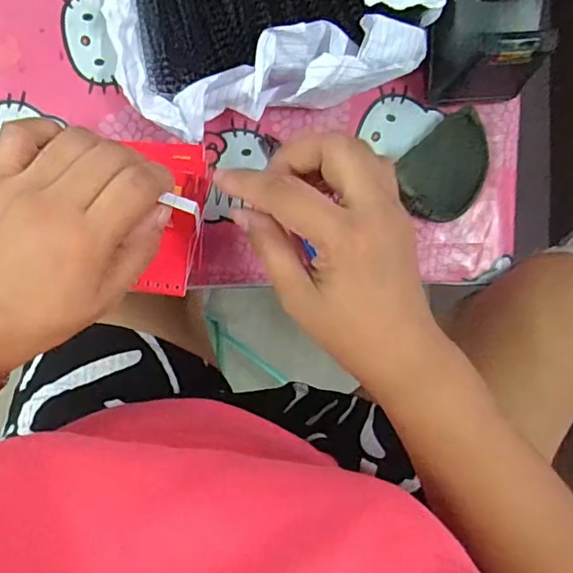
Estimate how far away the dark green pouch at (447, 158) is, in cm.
45.9
